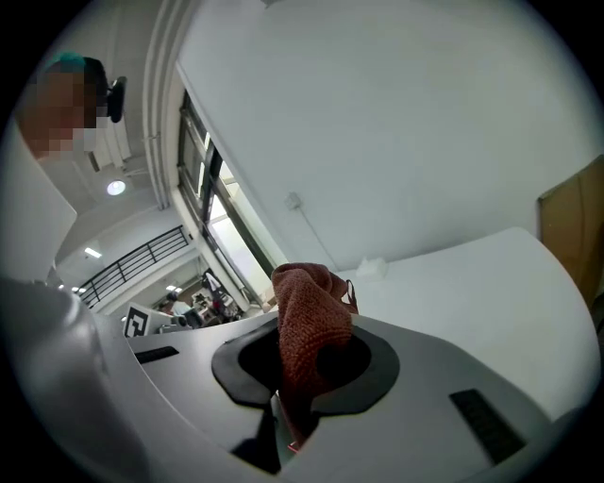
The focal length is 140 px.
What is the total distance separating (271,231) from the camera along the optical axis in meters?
1.076

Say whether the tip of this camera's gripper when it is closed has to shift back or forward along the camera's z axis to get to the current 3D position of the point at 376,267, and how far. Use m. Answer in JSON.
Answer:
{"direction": "forward", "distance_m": 0.380}

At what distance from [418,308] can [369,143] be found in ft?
1.858

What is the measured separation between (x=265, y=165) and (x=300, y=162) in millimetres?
283

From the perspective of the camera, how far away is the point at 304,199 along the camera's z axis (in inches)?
30.61

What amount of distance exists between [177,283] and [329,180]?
487.5cm

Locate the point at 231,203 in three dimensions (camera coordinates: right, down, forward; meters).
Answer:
(-1.075, -0.526, 1.898)

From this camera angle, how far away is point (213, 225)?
9.932 feet

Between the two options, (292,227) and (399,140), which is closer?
(399,140)

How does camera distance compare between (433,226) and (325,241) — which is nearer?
(433,226)

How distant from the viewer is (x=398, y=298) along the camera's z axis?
1.158ft

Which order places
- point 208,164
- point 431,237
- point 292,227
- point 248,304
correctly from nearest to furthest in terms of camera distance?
point 431,237 < point 292,227 < point 208,164 < point 248,304

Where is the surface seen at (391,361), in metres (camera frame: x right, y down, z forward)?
(0.035, 0.051, 0.043)

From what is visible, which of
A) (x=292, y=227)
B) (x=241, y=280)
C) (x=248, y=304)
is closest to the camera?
(x=292, y=227)

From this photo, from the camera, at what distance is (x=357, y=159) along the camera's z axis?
0.516m

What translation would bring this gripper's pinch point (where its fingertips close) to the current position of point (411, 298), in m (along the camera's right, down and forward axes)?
(0.294, 0.107, 0.212)

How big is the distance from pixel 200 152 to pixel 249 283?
2734 millimetres

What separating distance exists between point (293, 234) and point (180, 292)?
14.422 feet

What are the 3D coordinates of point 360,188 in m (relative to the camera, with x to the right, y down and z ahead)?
(0.232, -0.217, 0.561)

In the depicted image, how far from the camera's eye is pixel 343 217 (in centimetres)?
68.1

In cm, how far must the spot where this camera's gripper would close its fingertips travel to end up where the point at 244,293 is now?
405.5

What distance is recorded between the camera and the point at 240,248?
2975 millimetres

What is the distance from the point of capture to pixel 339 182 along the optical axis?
0.612m

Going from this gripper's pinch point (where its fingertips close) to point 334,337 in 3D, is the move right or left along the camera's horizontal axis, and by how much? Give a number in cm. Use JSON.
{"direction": "right", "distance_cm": 2.0}

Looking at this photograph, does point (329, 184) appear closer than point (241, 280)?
Yes

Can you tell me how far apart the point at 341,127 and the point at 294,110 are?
0.870ft

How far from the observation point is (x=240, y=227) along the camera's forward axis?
6.268 feet
